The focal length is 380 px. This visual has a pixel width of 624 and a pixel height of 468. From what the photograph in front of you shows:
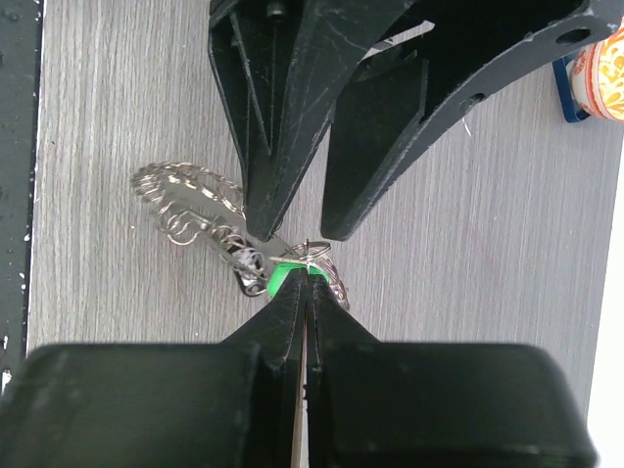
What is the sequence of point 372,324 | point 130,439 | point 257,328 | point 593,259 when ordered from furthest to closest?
point 593,259 > point 372,324 > point 257,328 > point 130,439

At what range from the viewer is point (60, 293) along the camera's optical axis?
24.8 cm

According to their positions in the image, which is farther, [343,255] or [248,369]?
[343,255]

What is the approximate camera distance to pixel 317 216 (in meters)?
0.33

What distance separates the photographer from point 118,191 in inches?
10.15

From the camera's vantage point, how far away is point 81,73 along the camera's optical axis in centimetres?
24.2

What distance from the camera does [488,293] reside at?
1.455ft

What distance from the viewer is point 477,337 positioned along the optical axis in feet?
1.45

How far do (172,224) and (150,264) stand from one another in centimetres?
3.3

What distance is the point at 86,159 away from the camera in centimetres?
24.8

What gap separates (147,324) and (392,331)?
0.23 meters

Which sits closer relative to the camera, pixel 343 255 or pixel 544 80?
pixel 343 255

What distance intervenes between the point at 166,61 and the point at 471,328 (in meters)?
0.40

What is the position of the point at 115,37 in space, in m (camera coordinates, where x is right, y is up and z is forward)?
(-0.129, 0.128, 0.248)

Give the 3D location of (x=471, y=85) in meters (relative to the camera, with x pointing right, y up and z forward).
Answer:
(0.048, 0.044, 0.114)

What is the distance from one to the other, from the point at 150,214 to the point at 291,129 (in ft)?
0.62

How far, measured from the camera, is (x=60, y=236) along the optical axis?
0.24 metres
